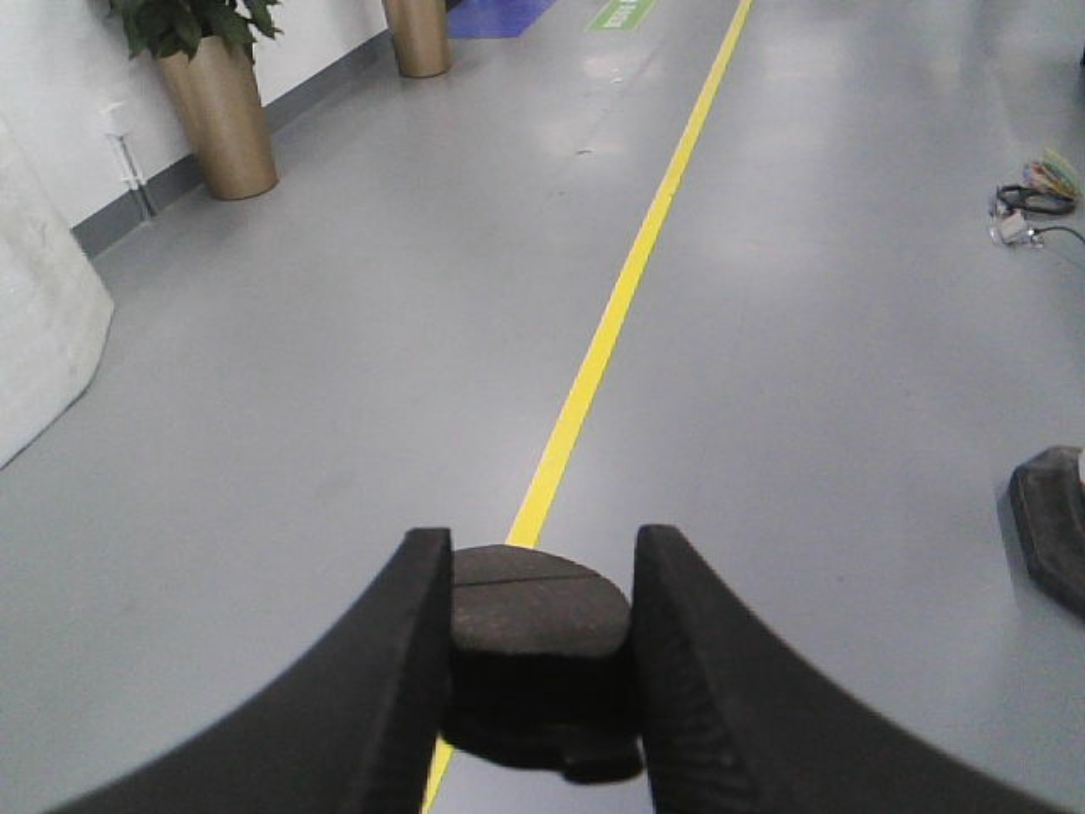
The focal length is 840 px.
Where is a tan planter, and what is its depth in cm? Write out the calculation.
Location: (212, 85)
Opposite edges: (198, 48), (255, 193)
Size in pixels = √((255 - 198)² + (193 - 48)²) = 156 px
Real size ≈ 48.3 cm
Depth = focal length · real size / size in pixels = 840 · 48.3 / 156 = 260.1 cm
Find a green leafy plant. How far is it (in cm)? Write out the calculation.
Location: (163, 26)
Opposite edges: (124, 28), (277, 28)
Size in pixels = 277 - 124 = 153 px
Real size ≈ 45.6 cm
Depth = focal length · real size / size in pixels = 840 · 45.6 / 153 = 250.4 cm
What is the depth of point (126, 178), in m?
2.685
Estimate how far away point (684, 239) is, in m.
2.343
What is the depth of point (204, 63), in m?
2.623
